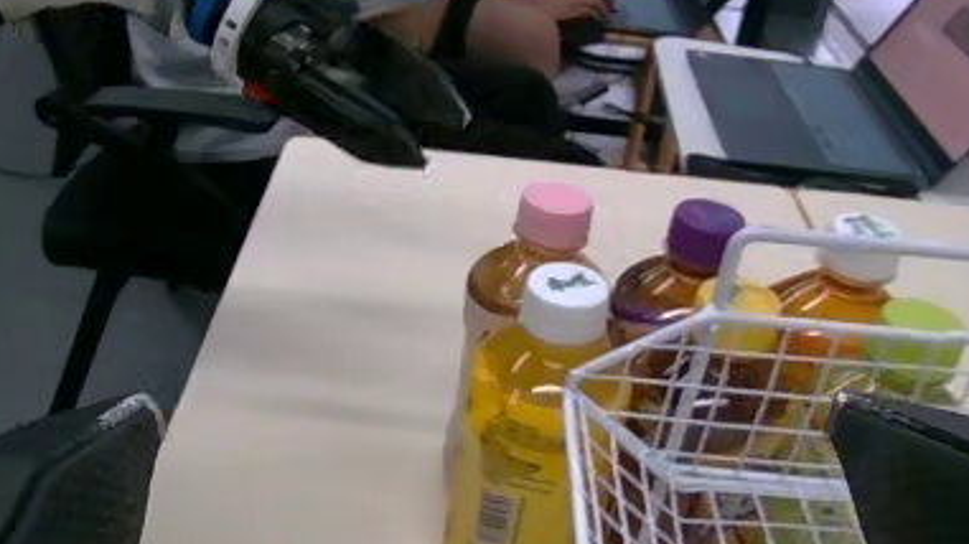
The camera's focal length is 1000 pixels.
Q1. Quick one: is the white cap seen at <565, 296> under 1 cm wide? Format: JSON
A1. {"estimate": false}

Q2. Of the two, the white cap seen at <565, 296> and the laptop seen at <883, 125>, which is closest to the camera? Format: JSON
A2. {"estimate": "white cap"}

